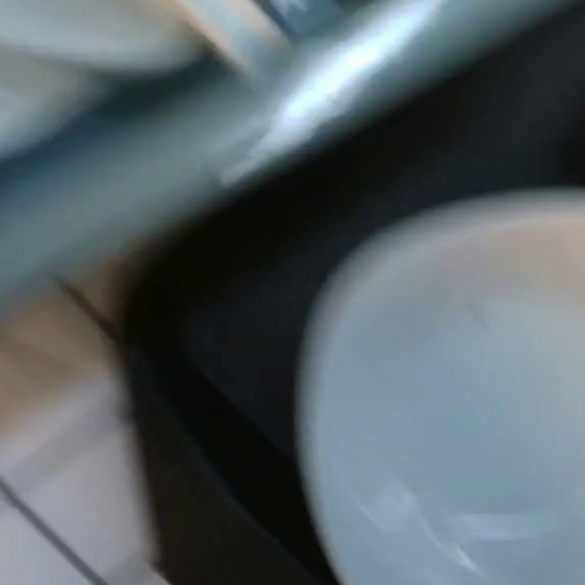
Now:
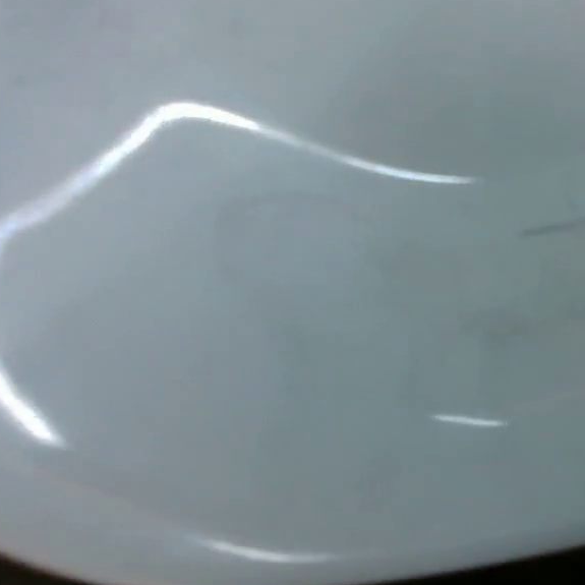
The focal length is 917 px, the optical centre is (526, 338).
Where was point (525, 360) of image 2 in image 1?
[538, 580]
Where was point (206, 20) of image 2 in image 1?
[445, 472]
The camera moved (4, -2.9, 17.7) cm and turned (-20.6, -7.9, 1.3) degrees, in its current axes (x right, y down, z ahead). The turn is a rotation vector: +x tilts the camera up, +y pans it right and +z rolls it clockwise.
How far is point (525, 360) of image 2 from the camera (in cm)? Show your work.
In image 1: (538, 580)
Lens distortion: small
With the camera's turn undone = (538, 580) rotated by (20.6, 7.9, -1.3) degrees = (666, 243)
Parallax in x = 666 - 525 = 141 px
Pixels from centre = 666 - 526 = 140 px
Depth = (focal length · move right - pixels from centre · move ahead) / parallax = (917 · 4 - 140 · 17.7) / 141 = (3668 - 2478) / 141 = 1190 / 141 = 8.4 cm
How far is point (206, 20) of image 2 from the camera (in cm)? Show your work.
In image 1: (445, 472)
Lens distortion: small
With the camera's turn undone = (445, 472) rotated by (20.6, 7.9, -1.3) degrees = (572, 138)
Parallax in x = 572 - 206 = 366 px
Pixels from centre = 572 - 526 = 46 px
Depth = (focal length · move right - pixels from centre · move ahead) / parallax = (917 · 4 - 46 · 17.7) / 366 = (3668 - 814.2) / 366 = 2853.8 / 366 = 7.8 cm
